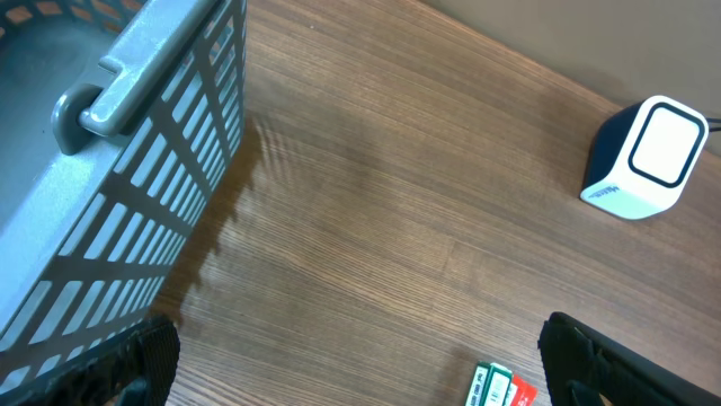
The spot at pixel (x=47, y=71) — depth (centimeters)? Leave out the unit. 35.7
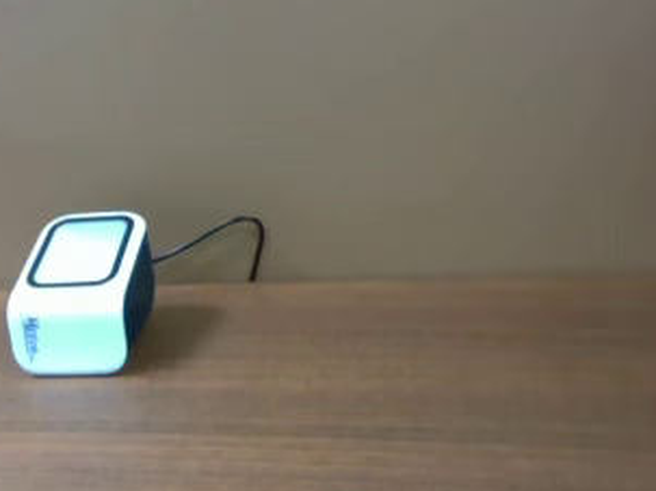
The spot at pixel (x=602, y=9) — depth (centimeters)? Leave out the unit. 54.3
